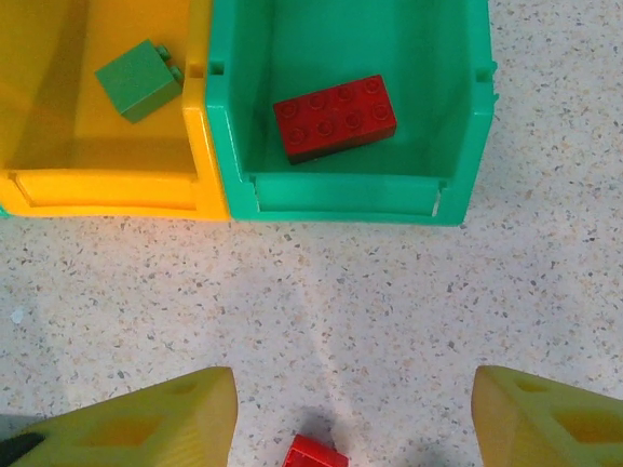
Set the gripper width for the green lego at (138,79): how wide is it? (Unit: centimetres) 3.9 cm or so.
Tell me which of the loose red lego at (311,466) and the green lego at (138,79) is more distant from the lens. I think the green lego.
Distance of the green lego at (138,79) relative to the loose red lego at (311,466)? (Unit: centimetres) Roughly 23.4 cm.
What's the distance to the orange-yellow container at (109,189) from the camera position? (Unit: centimetres) Close to 21.6 cm.
